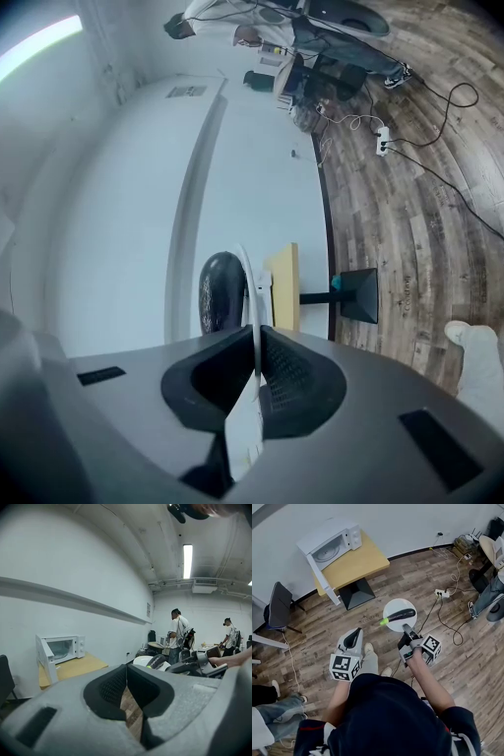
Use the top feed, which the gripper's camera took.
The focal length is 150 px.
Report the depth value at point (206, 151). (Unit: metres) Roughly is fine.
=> Roughly 1.45 m.
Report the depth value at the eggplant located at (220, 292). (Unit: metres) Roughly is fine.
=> Roughly 0.13 m.
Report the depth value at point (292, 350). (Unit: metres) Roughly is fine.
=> Roughly 0.07 m.
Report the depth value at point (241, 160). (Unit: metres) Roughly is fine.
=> Roughly 1.48 m.
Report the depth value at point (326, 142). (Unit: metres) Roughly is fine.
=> Roughly 1.53 m.
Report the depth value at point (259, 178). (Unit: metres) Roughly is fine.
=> Roughly 1.46 m.
